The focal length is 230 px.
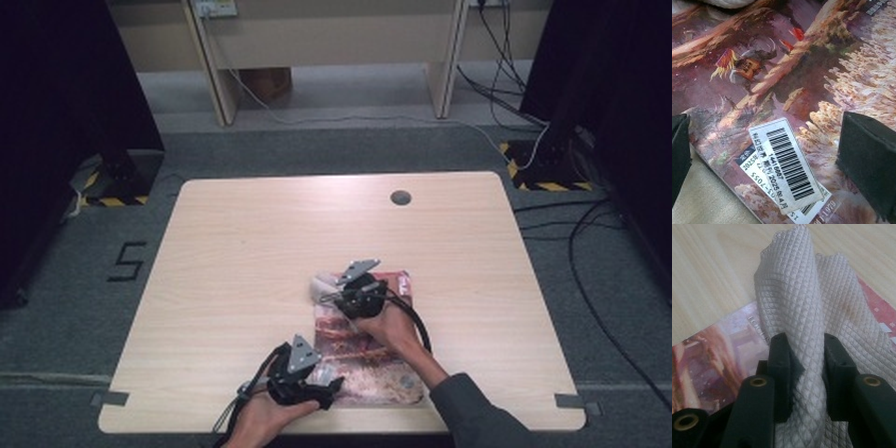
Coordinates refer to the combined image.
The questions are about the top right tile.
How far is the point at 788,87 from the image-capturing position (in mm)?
126

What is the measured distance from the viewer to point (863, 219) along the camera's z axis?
97 millimetres

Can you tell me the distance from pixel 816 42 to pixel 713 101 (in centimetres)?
7.4

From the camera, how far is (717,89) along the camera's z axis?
118 mm

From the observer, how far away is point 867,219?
3.79 inches

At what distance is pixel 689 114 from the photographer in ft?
0.319

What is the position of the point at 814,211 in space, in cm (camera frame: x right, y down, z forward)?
(1.3, 4.2, 10.0)

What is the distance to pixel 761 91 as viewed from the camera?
0.401ft

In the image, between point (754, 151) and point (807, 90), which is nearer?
point (754, 151)

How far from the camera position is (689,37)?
0.428 feet

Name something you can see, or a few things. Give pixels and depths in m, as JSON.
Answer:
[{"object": "white barcode sticker", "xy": [786, 163], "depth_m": 0.107}, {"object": "cover", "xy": [818, 64], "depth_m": 0.137}]

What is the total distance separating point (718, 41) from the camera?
5.23 inches

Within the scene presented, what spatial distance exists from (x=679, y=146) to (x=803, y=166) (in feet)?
0.183

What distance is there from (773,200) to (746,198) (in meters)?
0.011

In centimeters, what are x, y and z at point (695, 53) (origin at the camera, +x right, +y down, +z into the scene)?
(-5.0, -3.4, 12.6)

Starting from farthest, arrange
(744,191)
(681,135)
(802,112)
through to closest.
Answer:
1. (802,112)
2. (744,191)
3. (681,135)

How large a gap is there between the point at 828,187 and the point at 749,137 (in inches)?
1.62

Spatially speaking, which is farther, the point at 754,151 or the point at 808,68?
the point at 808,68
